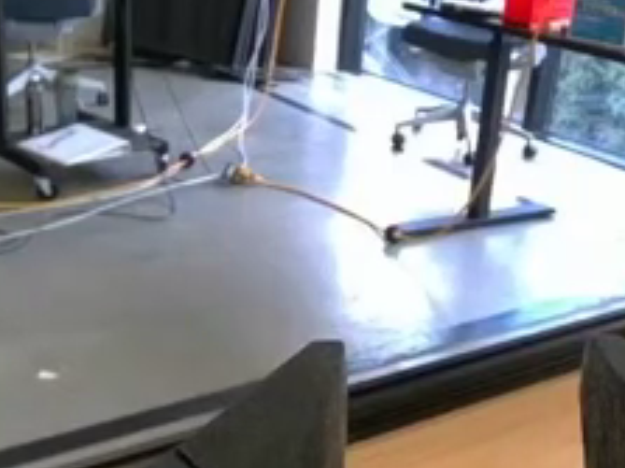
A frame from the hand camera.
Prompt: i need the depth for point (144, 208)
Response: ~3.10 metres.

Prompt: the depth at point (362, 23)?
Response: ~4.89 metres.

Prompt: What's the distance to point (264, 365) from the camera position?
Response: ~2.18 metres.

Prompt: How far away from the viewer does point (172, 346) sit?
Response: ~2.24 metres.

Prompt: Let me know the depth of point (547, 96).
Response: ~3.90 metres.

Prompt: Roughly how far is point (362, 23) from point (264, 365) in the actual scene?
Response: ~3.10 metres.

